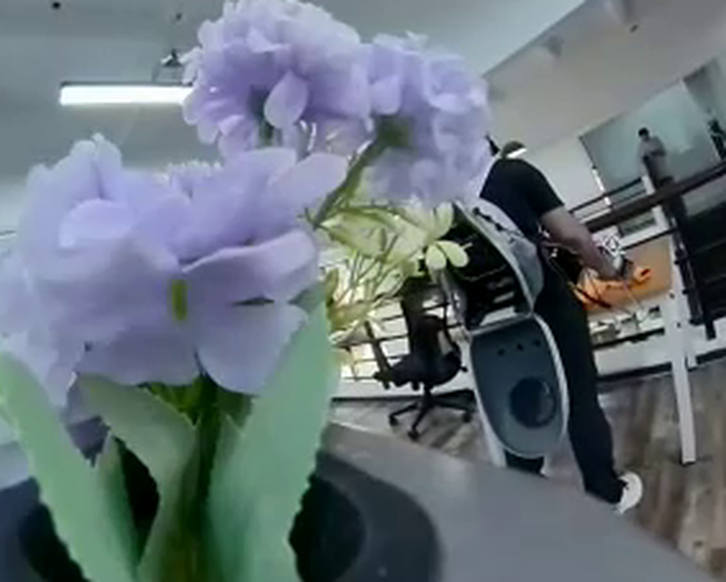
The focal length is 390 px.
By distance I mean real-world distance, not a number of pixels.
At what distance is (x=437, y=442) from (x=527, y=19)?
3.065m

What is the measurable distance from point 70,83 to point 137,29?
47.02 inches

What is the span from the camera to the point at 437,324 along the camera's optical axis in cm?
311.9

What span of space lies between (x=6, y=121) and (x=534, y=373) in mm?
4520

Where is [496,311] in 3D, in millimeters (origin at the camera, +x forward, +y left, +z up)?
(1510, -480, -79)

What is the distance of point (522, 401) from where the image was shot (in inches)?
58.99

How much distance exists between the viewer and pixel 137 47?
2707mm

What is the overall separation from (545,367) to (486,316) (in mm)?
271

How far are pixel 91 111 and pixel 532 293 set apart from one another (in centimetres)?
404.7

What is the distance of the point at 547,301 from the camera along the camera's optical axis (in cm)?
143.6

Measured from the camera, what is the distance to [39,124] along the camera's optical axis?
2.727 metres

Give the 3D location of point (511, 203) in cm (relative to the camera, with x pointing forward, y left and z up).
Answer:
(138.9, -51.8, 27.8)

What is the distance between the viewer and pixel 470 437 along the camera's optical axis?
2.866 meters

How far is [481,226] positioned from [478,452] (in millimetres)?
1815

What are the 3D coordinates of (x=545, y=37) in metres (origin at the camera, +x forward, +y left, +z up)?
(2.614, -1.473, 1.720)

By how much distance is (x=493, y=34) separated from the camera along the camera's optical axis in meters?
2.756

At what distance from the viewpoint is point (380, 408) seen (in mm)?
4080

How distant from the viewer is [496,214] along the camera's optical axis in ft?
4.462

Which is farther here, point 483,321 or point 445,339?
point 445,339
